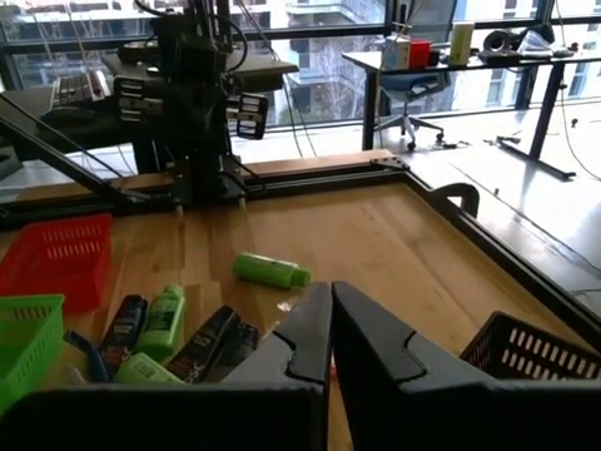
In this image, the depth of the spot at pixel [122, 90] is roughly 0.46 m.
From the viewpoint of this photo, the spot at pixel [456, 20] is 3.48 m away.
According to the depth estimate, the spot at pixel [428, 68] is 2.27 m from the camera.
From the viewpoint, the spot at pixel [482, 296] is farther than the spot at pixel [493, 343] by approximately 0.11 m.
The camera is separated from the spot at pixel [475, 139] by 3.50 m.
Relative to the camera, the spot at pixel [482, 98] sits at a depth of 3.79 m.
